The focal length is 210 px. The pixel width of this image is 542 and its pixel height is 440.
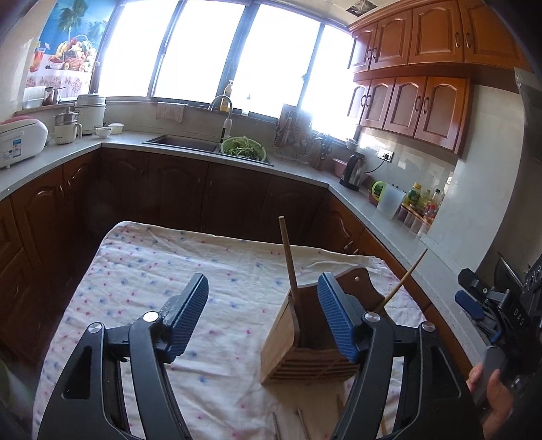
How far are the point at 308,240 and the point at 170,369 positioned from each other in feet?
4.044

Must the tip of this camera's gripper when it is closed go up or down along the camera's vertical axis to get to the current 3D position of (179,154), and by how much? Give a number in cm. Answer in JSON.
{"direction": "up", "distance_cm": 40.1}

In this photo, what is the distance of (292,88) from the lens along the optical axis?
155.1cm

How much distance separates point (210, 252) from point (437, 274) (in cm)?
75.7

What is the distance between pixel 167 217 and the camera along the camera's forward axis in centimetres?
120.5

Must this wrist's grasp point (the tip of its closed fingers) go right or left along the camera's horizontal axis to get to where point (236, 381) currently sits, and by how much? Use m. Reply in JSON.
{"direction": "left", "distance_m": 0.032}

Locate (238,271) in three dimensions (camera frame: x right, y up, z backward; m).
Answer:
(-0.045, -0.102, -0.424)

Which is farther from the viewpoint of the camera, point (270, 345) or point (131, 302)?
point (131, 302)

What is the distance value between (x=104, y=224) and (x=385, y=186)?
1.739 meters

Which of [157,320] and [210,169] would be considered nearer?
[157,320]

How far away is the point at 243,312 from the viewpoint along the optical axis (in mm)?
336

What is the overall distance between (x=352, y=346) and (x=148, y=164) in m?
1.237

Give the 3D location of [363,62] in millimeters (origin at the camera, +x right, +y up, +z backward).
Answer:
(778, 1206, -1081)

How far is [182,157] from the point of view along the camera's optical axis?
1.048 m

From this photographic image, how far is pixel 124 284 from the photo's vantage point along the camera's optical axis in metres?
0.305

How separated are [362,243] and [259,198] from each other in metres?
0.637

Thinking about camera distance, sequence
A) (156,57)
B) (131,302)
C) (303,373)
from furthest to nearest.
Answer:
(156,57), (131,302), (303,373)

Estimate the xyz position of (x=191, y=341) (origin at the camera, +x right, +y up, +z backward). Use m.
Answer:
(-0.101, -0.175, -0.260)

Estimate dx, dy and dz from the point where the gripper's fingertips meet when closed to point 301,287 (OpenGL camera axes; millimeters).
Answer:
(46, -38, -91)

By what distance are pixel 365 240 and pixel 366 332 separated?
33.75 inches

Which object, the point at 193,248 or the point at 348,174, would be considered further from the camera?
the point at 348,174

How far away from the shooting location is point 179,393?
18.2 centimetres

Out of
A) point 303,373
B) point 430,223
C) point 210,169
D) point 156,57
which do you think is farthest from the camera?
point 156,57

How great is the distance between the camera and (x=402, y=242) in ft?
2.291

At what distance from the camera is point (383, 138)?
1441 mm

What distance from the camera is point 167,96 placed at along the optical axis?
1.461 meters

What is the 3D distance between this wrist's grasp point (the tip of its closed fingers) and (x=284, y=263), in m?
0.356
